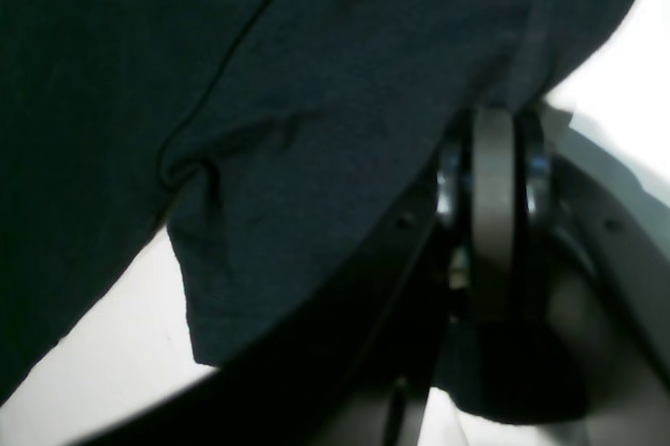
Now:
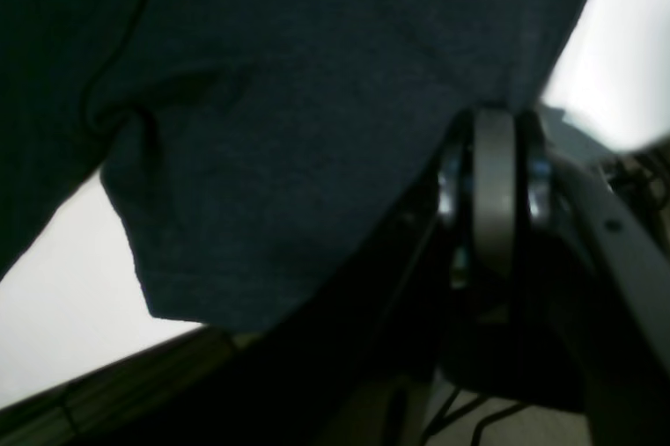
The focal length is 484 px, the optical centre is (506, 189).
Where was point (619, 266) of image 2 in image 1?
on the gripper
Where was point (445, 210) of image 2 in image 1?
on the gripper
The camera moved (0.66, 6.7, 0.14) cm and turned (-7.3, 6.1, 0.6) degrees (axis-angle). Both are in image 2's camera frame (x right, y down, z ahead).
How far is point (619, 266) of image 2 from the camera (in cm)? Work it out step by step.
Same point in image 1: it moves with the camera, so can't triangulate
Depth ~ 7.2 cm
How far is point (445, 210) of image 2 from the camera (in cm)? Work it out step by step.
Same point in image 1: it moves with the camera, so can't triangulate
Depth ~ 9.0 cm
